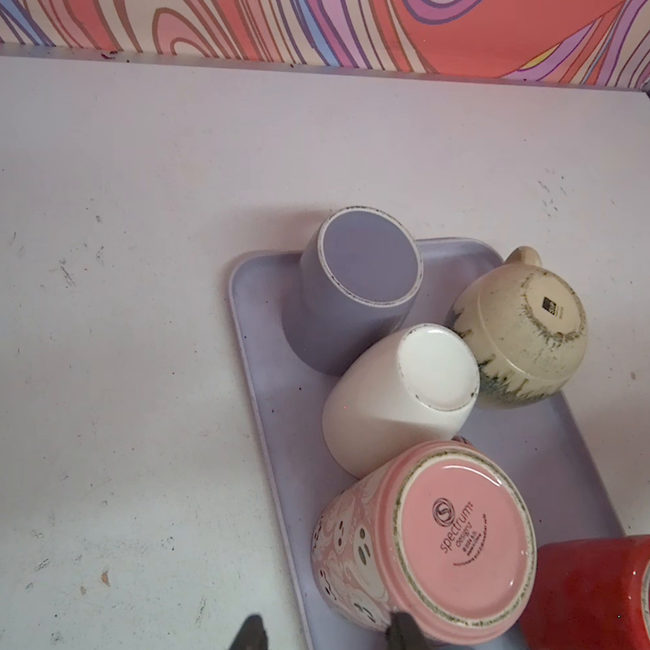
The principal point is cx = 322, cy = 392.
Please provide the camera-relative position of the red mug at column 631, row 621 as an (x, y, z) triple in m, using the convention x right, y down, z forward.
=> (0.156, 0.112, 0.229)
